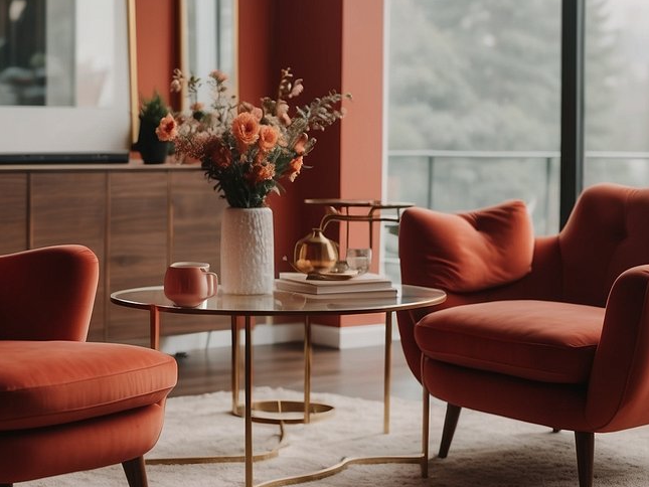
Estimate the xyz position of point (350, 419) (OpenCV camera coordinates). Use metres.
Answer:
(0.09, 0.58, 4.32)

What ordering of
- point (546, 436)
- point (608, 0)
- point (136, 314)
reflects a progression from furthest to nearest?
point (608, 0) > point (136, 314) > point (546, 436)

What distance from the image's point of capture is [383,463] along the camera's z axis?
368 cm

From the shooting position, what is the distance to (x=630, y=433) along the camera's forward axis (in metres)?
4.17

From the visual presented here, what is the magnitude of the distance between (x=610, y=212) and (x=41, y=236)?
7.28 feet

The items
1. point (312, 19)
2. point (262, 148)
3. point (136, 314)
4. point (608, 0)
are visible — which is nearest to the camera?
point (262, 148)

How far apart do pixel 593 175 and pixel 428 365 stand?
4.00m

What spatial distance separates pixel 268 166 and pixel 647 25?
9550 millimetres

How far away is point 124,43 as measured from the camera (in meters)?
5.77

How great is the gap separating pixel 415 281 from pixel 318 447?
1.92ft

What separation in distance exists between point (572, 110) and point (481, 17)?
8.39 m

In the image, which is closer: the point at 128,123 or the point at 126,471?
the point at 126,471

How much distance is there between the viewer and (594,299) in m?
4.10

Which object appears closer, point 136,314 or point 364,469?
point 364,469

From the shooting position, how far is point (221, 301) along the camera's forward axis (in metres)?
3.32

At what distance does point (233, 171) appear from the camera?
11.3 ft

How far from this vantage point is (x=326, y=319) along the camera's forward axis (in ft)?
20.4

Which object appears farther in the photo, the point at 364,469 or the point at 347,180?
the point at 347,180

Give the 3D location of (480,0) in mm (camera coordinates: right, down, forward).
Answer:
(1652, -2576, 13722)

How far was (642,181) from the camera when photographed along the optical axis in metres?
6.72

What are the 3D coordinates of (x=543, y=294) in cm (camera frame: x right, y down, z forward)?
(70, 16, 417)

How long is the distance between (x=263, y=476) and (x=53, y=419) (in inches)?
36.3

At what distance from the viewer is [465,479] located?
3552mm
